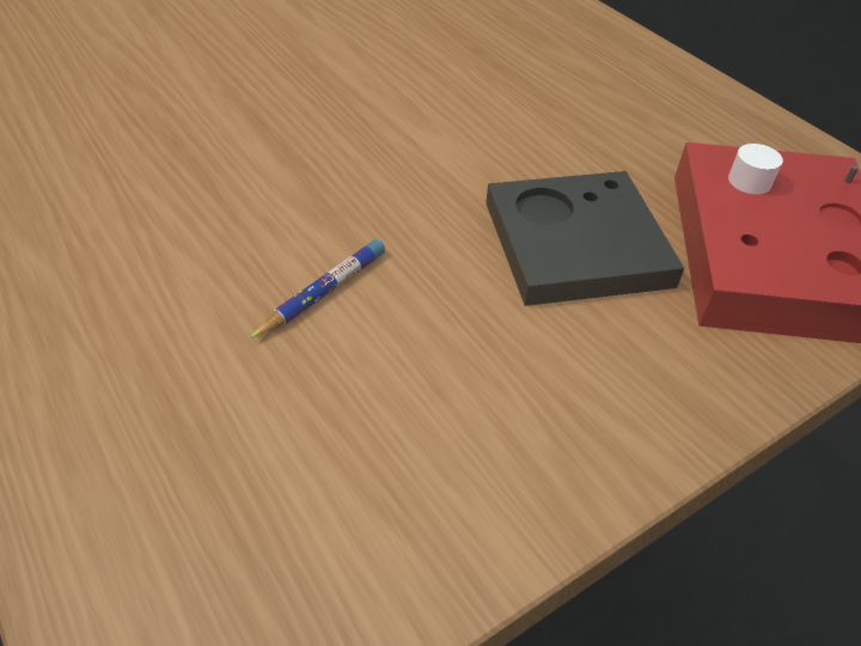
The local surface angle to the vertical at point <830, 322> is 0°.
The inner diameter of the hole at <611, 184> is 10 millimetres.
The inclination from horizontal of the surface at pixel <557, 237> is 0°.
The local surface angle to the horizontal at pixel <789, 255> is 0°.
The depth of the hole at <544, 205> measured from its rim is 6 millimetres.
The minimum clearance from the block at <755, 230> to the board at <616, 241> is 10 millimetres.
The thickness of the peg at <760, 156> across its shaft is 28 millimetres.
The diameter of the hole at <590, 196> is 10 millimetres.
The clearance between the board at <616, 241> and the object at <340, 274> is 76 millimetres.
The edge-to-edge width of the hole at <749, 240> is 11 millimetres.
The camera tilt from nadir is 43°.
